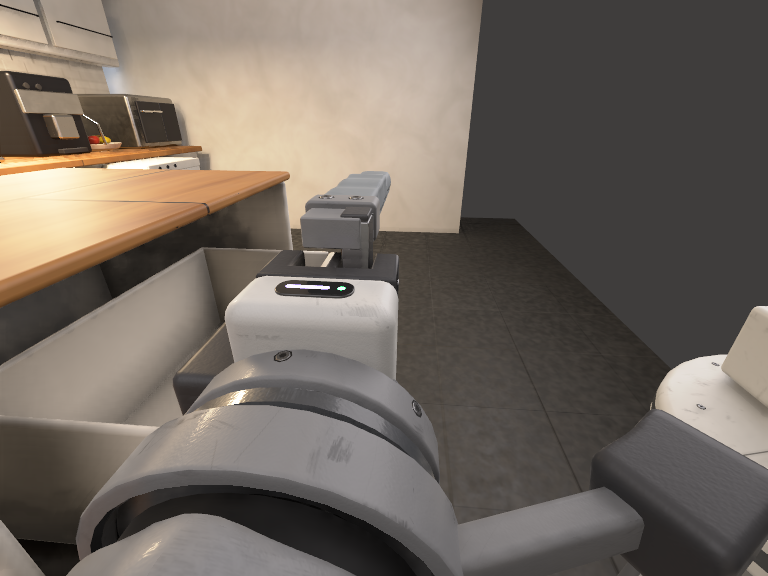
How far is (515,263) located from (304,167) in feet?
7.976

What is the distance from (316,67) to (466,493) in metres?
3.704

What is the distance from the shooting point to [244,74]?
11.183 ft

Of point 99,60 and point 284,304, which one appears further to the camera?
point 99,60

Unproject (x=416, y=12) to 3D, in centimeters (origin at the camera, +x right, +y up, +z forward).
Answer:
(29.4, 248.8, 308.4)

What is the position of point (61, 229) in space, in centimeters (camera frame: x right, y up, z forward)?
(-14.7, 2.7, 15.5)

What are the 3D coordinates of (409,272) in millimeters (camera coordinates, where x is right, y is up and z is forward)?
(216, 131, 2888)

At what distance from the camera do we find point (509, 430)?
1406 millimetres

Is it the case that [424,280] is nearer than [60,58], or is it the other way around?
[424,280]

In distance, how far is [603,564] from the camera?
3.215 feet

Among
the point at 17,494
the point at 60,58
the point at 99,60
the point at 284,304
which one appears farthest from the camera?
the point at 99,60

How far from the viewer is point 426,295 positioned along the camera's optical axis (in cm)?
250.4

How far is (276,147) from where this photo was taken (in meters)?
3.685

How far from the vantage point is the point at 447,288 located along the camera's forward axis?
102.83 inches

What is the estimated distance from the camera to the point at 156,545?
37mm

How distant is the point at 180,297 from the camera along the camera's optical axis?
30.6cm

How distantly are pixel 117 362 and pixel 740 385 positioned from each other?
0.554m

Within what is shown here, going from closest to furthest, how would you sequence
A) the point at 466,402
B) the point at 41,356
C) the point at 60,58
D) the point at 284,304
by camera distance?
the point at 284,304, the point at 41,356, the point at 466,402, the point at 60,58

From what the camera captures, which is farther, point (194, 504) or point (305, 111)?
point (305, 111)

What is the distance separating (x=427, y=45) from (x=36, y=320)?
373.3 centimetres

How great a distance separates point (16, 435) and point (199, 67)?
4323 mm

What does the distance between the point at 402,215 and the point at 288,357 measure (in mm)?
3918

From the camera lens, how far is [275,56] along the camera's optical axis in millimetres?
3320
